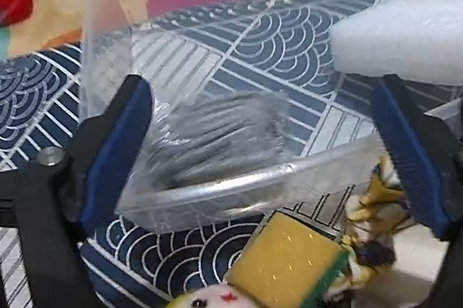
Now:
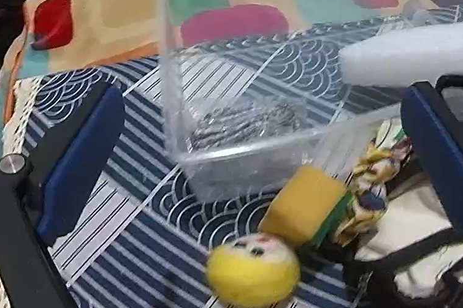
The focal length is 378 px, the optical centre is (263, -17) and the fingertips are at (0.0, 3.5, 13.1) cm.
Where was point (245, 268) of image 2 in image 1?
out of view
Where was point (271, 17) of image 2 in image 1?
out of view
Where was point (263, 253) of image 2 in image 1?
out of view
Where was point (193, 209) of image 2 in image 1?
[146, 242]
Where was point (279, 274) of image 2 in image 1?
out of view
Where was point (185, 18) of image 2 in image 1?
out of view
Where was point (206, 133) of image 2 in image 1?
[161, 145]
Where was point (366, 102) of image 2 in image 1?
[365, 92]
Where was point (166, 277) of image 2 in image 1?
out of view
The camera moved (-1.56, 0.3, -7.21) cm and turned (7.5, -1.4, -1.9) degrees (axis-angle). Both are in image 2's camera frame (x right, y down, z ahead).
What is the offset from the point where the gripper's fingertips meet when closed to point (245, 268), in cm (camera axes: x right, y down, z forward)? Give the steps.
In image 1: out of view, so can't triangulate
Estimated depth ≈ 14.5 cm
Right of the camera ≈ -0.9 cm
Down from the camera ≈ 13.8 cm
From the fingertips = (right, down, depth) − fingertips = (-0.9, 13.8, 14.5) − (0.0, 3.5, 13.1) = (-0.9, 10.3, 1.4) cm
Would the fingertips close on that exact spot? no
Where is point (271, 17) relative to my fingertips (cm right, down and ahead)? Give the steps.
In image 1: out of view, so can't triangulate
Estimated depth ≈ 33.4 cm
Right of the camera = (x − centre x) × depth / focal length = (271 − 263) × 33.4 / 378 = 0.7 cm
Down from the camera = (y − centre y) × depth / focal length = (17 − (-17)) × 33.4 / 378 = 3.0 cm
From the fingertips = (right, down, depth) − fingertips = (0.7, 3.0, 33.4) − (0.0, 3.5, 13.1) = (0.7, -0.5, 20.3) cm
Would the fingertips close on that exact spot? no
